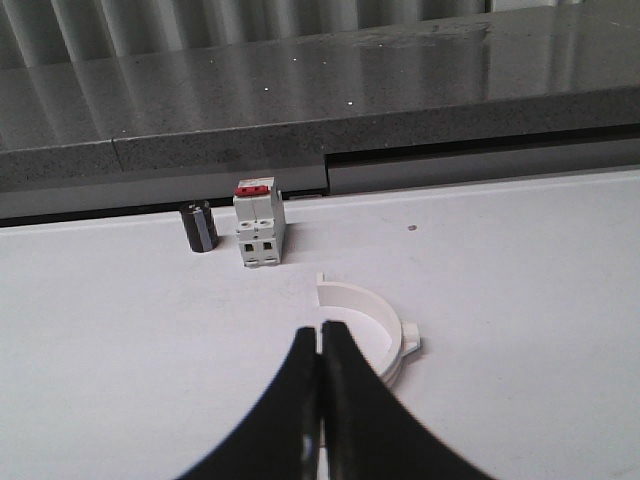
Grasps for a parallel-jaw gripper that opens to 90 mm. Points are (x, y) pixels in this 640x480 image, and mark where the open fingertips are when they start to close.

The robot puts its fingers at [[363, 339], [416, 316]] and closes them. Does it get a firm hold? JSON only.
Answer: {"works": true}

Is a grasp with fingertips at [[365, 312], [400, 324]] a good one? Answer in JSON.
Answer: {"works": false, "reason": "too_narrow"}

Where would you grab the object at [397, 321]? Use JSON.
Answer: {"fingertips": [[366, 325], [399, 311]]}

